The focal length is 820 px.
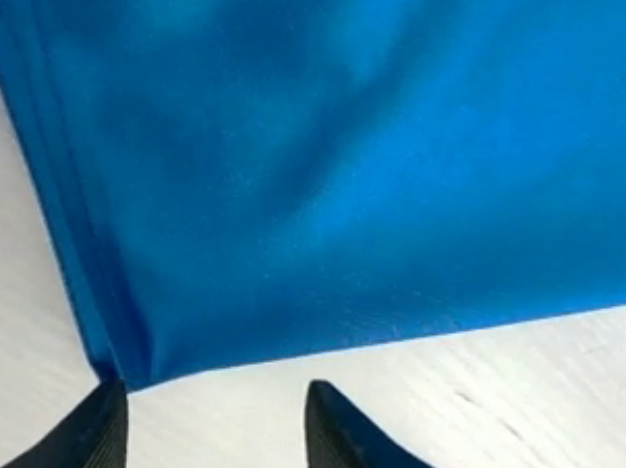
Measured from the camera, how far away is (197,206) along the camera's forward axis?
17.7 centimetres

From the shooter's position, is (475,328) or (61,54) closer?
(61,54)

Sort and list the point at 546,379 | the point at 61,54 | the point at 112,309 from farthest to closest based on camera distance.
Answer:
1. the point at 546,379
2. the point at 112,309
3. the point at 61,54

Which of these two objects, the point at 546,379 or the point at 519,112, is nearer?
the point at 519,112

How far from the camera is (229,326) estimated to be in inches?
7.50

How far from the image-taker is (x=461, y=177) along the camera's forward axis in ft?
0.597

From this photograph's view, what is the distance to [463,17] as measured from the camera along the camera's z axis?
0.166m

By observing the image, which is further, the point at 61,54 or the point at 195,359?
the point at 195,359

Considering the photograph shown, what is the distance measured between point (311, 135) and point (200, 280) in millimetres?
42

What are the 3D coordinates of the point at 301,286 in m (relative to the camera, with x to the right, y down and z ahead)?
(-0.003, 0.012, 0.188)

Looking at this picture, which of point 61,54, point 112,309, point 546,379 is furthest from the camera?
point 546,379

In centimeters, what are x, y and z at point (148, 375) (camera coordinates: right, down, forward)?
(-4.1, 3.5, 19.5)

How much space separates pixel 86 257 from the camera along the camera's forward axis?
0.588ft

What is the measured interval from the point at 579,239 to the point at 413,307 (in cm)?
4.0

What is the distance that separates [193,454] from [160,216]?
74 millimetres

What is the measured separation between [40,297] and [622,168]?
13.4 centimetres

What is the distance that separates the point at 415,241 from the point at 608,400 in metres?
0.082

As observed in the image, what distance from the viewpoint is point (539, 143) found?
0.181 m

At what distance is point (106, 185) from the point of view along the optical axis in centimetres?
17.2

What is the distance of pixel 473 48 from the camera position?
0.169 metres

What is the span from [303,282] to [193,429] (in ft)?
0.180

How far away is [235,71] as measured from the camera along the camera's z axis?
0.543ft

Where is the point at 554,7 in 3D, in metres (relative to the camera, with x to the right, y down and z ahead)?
(0.047, -0.044, 0.168)
